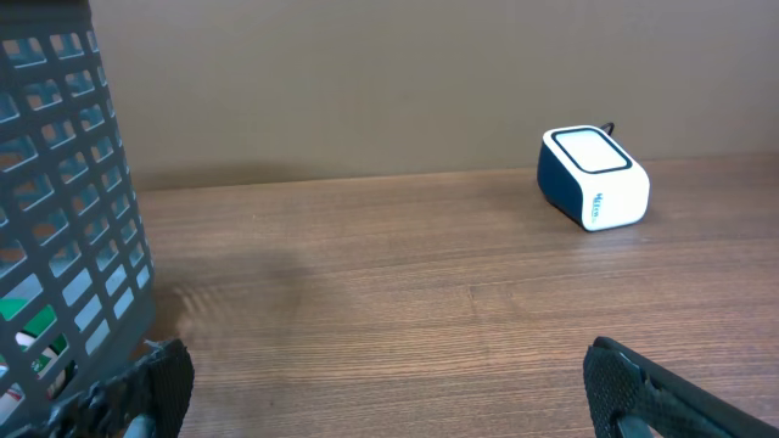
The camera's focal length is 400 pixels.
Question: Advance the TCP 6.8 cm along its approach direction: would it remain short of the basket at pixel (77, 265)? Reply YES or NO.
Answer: YES.

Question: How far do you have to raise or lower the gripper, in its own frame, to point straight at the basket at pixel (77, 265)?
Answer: 6.4 cm down.

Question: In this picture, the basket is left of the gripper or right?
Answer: left

